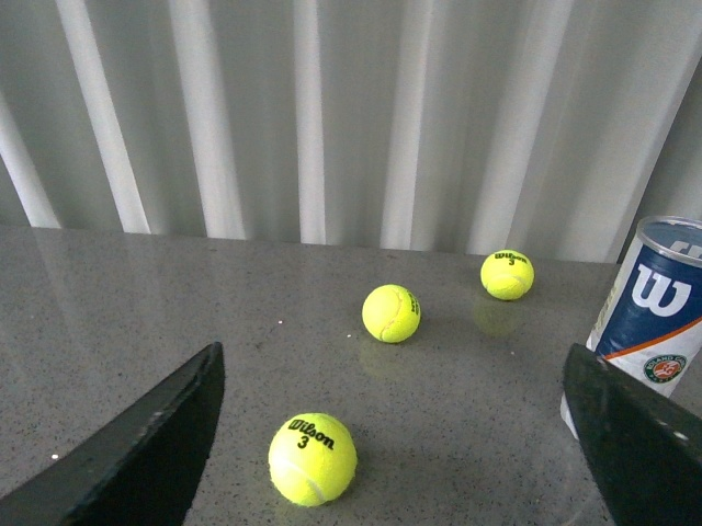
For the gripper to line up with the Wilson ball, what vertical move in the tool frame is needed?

Down by 20.4cm.

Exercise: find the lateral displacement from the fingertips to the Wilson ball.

Left by 3.5cm.

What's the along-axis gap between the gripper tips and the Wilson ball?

About 12.6cm.

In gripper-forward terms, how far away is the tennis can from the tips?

About 17.6cm.

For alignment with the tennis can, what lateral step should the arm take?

Right by 21.0cm.

